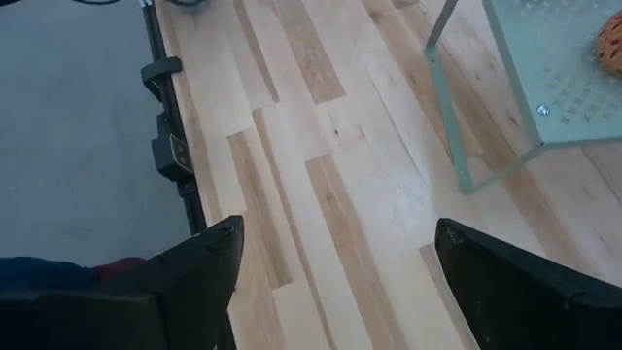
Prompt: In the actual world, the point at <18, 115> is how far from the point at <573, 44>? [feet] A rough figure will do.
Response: My estimate is 7 ft.

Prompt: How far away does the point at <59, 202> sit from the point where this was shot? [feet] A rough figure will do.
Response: I'd estimate 4 ft.

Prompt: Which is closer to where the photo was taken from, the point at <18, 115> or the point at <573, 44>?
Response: The point at <573, 44> is in front.

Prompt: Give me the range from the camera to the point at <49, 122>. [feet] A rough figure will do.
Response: Around 5 ft.

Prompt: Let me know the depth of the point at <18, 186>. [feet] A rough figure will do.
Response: Estimated at 4 ft.

